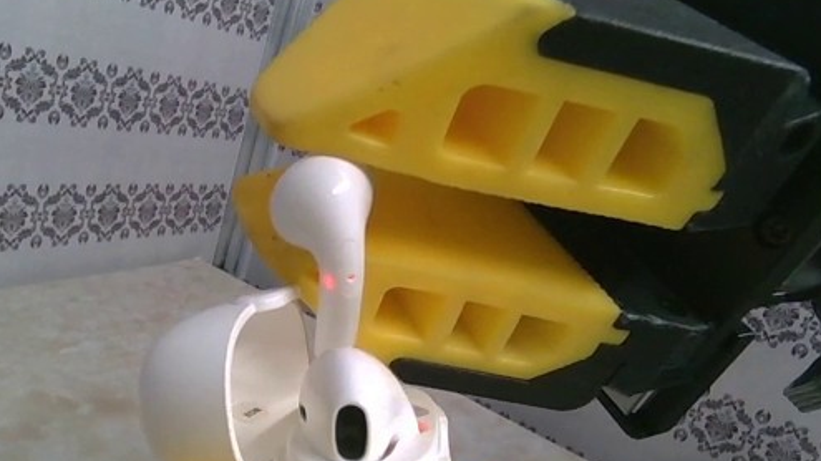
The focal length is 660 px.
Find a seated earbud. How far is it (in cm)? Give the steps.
Pixel: (355, 408)
Endpoints: (317, 357), (383, 457)
Apparent size = √((383 - 317)² + (457 - 357)²) = 120 px
Physical size ≈ 1.3 cm
Depth = focal length · physical size / apparent size = 660 · 1.3 / 120 = 7.2 cm
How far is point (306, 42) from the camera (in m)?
0.09
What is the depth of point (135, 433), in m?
0.50
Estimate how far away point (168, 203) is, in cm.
83.3
